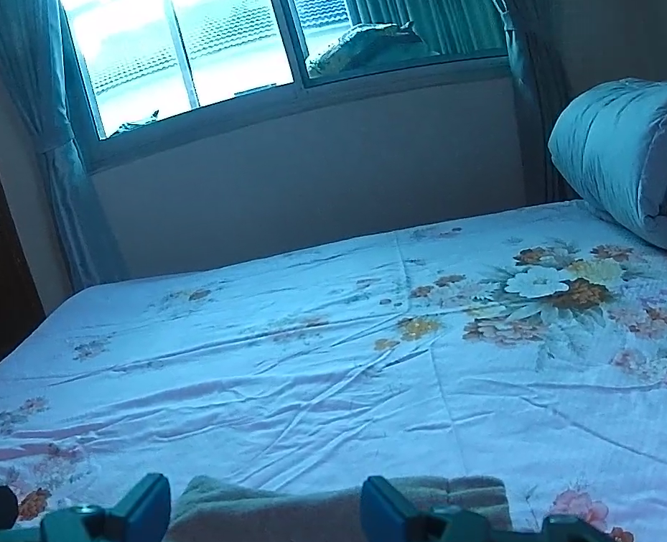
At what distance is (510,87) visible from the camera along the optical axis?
174.8 cm

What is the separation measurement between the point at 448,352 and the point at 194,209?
1.37m

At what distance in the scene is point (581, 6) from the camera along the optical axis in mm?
1565

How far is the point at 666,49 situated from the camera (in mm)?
1383

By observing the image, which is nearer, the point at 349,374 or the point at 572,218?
the point at 349,374

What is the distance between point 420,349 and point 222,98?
1423mm

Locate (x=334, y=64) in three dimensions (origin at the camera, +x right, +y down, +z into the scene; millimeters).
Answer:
(24, -832, 2049)

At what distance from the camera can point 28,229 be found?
1.90 m

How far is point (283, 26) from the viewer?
178.2 cm

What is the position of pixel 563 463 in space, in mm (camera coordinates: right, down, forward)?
(220, 169, 445)

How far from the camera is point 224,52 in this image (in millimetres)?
1953

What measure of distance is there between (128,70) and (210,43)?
0.35 meters

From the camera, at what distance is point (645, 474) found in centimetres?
39.7

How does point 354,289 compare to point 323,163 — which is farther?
point 323,163

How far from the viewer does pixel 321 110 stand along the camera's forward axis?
5.861ft

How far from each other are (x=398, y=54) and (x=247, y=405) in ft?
5.75

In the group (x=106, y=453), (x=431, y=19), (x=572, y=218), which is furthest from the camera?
(x=431, y=19)

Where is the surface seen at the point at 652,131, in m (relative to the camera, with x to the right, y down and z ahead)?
(0.555, -0.261, 0.791)

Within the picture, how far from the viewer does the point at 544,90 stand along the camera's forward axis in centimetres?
163.6

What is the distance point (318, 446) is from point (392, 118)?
4.704 ft

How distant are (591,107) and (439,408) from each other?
87.9cm

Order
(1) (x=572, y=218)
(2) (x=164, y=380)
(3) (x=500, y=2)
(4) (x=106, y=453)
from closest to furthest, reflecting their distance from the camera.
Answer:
(4) (x=106, y=453) → (2) (x=164, y=380) → (1) (x=572, y=218) → (3) (x=500, y=2)

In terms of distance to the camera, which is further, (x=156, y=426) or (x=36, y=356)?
(x=36, y=356)
